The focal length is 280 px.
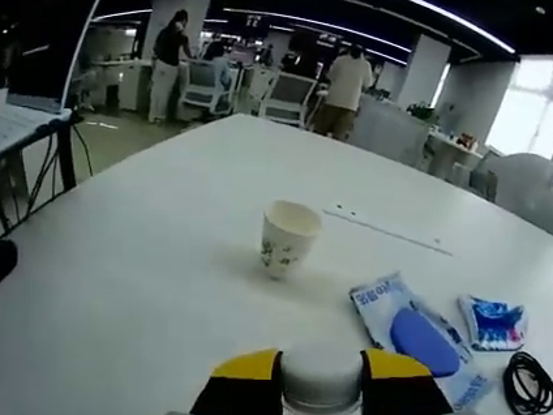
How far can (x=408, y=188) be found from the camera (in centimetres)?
77.6

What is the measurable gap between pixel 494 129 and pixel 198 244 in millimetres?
4841

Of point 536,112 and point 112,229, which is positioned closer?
point 112,229

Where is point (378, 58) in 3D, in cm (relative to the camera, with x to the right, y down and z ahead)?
(210.6, -337.2, 515.7)

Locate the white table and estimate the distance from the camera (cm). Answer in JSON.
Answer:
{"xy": [118, 299], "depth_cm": 26.4}

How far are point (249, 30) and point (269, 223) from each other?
12.013 ft

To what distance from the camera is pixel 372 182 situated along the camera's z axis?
74.2 centimetres

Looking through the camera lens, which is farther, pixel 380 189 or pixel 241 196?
pixel 380 189

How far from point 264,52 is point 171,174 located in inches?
135.11

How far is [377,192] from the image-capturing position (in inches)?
26.84

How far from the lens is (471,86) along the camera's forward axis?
14.104 ft

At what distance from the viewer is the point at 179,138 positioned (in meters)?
0.732

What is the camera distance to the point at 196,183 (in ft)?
1.722

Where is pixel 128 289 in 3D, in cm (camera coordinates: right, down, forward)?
(-17.8, 9.0, 28.1)

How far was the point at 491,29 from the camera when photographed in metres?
2.625

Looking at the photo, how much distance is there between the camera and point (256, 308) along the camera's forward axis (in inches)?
11.77

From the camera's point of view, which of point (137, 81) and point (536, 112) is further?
point (137, 81)

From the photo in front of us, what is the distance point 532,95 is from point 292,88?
3.442m
